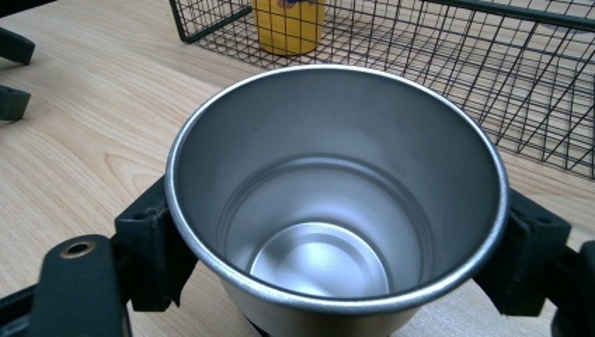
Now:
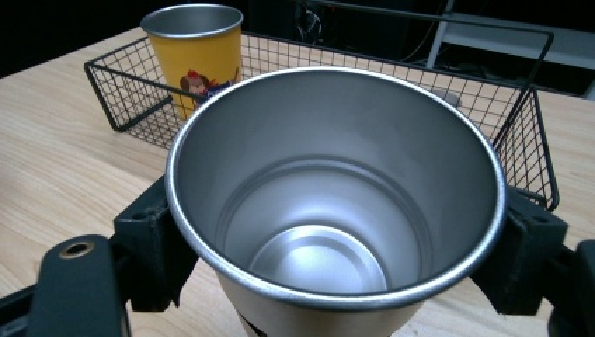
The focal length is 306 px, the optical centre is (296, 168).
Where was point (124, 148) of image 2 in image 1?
[192, 57]
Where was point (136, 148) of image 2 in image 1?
[206, 58]
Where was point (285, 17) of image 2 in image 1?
out of view
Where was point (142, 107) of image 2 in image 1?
[211, 22]
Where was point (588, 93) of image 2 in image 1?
out of view
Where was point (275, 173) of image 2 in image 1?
moved
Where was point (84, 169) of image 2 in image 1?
[152, 74]
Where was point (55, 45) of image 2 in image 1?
out of view
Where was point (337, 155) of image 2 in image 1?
moved
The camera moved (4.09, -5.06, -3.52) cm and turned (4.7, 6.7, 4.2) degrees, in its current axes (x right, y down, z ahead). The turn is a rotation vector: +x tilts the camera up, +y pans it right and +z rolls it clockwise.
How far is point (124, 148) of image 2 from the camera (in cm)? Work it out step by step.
In image 1: (192, 57)
Lens distortion: small
Corrected for the turn = (192, 57) rotated by (-4.7, -6.7, -4.2) degrees = (146, 89)
Disparity in y = 89 - 148 = -59 px
Pixels from centre = 89 - 168 = -79 px
Depth = (focal length * move down - pixels from centre * move ahead) / disparity = (306 * (-5.06) - (-79) * (-3.52)) / (-59) = (-1548.36 - 278.08) / (-59) = -1826.44 / (-59) = 31.0 cm
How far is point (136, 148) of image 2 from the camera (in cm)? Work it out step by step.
In image 1: (206, 58)
Lens distortion: small
Corrected for the turn = (206, 58) rotated by (-4.7, -6.7, -4.2) degrees = (161, 90)
Disparity in y = 90 - 148 = -58 px
Pixels from centre = 90 - 168 = -78 px
Depth = (focal length * move down - pixels from centre * move ahead) / disparity = (306 * (-5.06) - (-78) * (-3.52)) / (-58) = (-1548.36 - 274.56) / (-58) = -1822.92 / (-58) = 31.4 cm
